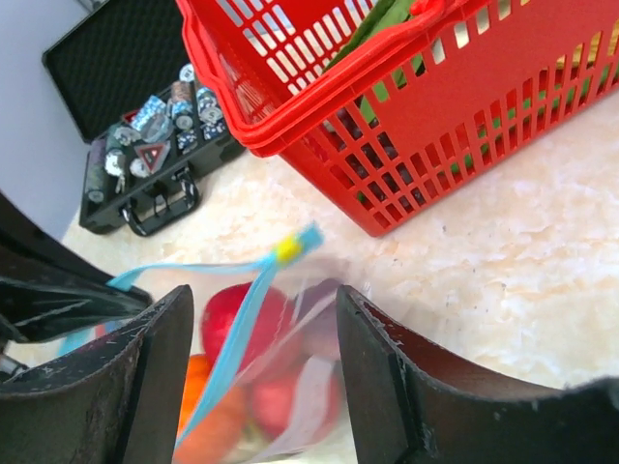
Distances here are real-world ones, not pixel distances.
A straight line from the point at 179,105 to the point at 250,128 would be 46.1 cm long.
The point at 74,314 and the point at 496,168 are 41.9 cm apart.
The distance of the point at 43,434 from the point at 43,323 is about 24.0 cm.
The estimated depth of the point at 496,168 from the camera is 45.8 cm.
